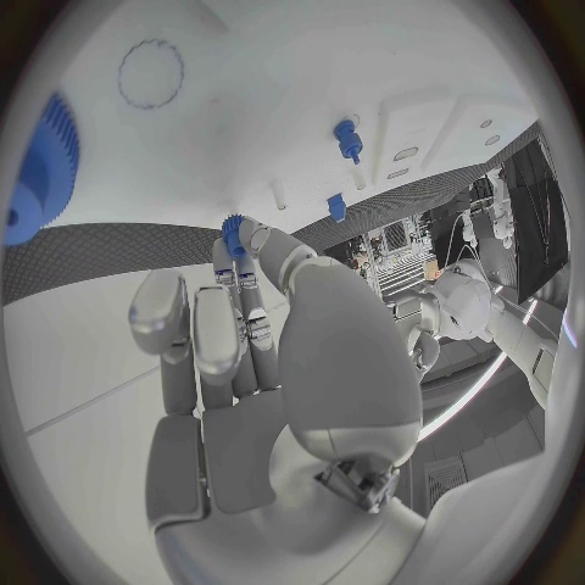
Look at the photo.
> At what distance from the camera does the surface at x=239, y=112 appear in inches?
2.1 inches
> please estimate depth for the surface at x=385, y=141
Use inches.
3.6 inches
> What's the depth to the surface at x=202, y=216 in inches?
4.7 inches
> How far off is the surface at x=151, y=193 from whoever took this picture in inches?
2.7 inches
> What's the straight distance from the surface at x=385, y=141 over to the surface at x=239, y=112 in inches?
4.2 inches
